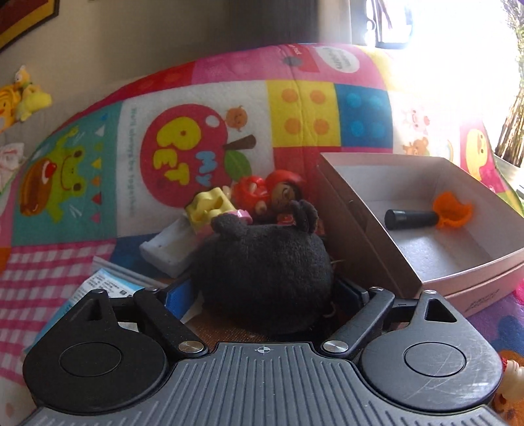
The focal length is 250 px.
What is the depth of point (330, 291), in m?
0.13
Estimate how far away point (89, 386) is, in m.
0.04
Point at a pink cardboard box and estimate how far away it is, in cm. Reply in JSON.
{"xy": [360, 223], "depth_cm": 17.0}
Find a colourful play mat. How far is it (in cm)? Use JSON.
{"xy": [65, 229], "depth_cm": 23.7}
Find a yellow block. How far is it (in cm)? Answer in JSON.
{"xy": [209, 204], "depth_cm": 21.0}
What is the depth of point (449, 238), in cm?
22.9
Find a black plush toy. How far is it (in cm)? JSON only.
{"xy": [262, 268], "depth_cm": 13.1}
